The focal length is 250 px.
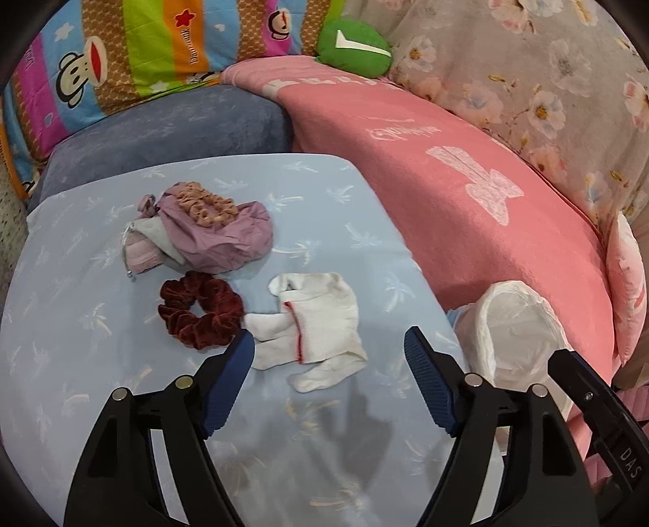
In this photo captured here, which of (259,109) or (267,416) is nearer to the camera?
(267,416)

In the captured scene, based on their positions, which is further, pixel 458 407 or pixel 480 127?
pixel 480 127

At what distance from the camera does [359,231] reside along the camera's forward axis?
1.064 feet

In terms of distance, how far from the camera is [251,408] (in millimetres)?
176

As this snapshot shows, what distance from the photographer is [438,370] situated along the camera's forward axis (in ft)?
0.26

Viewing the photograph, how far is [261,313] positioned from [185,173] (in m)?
0.27

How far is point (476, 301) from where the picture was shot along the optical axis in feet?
1.31

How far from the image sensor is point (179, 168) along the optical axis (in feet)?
1.10

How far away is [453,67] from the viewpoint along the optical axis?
67.0 cm

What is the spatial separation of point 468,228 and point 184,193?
15.97 inches

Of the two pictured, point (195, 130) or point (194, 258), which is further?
point (195, 130)

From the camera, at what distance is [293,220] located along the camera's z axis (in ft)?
1.02

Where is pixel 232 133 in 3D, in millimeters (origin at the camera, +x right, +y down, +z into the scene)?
(-244, -332, 529)

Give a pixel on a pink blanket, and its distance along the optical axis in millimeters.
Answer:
[446,203], 379 millimeters

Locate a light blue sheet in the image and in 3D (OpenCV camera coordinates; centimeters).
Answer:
(122, 324), at (-21.1, 6.0, 18.2)

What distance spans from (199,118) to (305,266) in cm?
52.9

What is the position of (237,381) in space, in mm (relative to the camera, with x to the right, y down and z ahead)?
(-38, 48, 89)

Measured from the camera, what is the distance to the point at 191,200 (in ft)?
0.69

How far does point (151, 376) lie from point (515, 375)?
1.838 ft
